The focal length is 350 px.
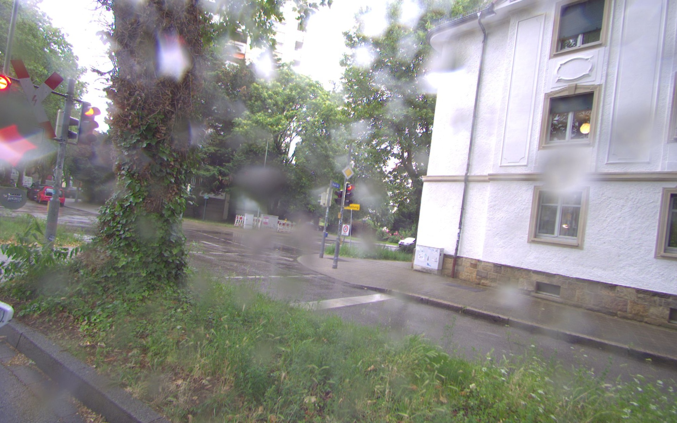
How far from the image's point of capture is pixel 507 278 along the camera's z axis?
11737 mm

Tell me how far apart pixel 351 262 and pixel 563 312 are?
8.12 meters

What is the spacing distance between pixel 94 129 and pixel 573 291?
509 inches

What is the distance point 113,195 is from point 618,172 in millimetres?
46112

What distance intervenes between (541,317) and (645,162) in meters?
5.30

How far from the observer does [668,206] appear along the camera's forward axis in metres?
9.09

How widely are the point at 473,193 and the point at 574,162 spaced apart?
11.4ft

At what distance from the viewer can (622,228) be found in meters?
9.75

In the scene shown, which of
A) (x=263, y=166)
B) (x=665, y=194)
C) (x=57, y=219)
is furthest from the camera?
(x=263, y=166)

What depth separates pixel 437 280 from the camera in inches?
498

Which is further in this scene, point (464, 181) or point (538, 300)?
point (464, 181)

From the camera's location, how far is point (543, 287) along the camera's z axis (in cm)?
1109

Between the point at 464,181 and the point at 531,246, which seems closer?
the point at 531,246

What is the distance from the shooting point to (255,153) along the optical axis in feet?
122

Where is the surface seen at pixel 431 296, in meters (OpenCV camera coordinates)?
(2.43, 1.93, 9.25)

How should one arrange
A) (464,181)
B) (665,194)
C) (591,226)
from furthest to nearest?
(464,181), (591,226), (665,194)

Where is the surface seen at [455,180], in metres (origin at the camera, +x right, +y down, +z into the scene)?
(4.59, -1.55, 13.87)

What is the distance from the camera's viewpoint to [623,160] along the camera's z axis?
985cm

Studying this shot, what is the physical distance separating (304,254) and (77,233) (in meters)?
10.4

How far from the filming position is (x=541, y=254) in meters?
11.2

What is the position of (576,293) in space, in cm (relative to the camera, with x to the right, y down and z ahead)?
(700, 207, 1029)

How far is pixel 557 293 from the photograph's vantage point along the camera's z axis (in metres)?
10.8

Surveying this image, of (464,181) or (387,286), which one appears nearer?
(387,286)
